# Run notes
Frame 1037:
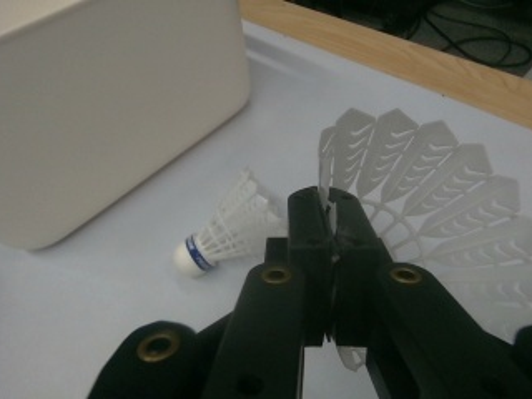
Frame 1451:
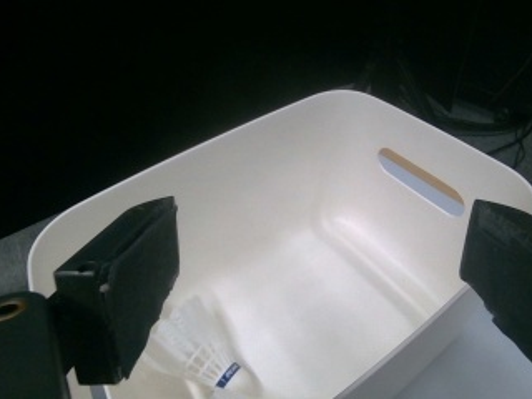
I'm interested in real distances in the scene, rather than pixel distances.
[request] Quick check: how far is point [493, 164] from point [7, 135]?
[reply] ~48.3 inches
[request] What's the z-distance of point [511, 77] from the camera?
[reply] ~48.0 inches
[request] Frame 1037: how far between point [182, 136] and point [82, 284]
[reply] ~5.3 inches
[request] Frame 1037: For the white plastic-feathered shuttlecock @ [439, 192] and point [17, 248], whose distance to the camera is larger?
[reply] Point [17, 248]
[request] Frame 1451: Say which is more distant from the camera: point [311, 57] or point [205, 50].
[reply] Point [311, 57]
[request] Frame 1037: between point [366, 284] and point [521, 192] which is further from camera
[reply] Point [521, 192]
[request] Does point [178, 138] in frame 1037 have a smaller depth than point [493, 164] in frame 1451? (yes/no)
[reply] No
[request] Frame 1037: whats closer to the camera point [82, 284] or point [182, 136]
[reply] Point [82, 284]
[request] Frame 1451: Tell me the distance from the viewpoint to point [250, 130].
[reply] ~10.9 inches
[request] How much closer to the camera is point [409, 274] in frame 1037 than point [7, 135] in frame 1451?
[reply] 38.9 inches
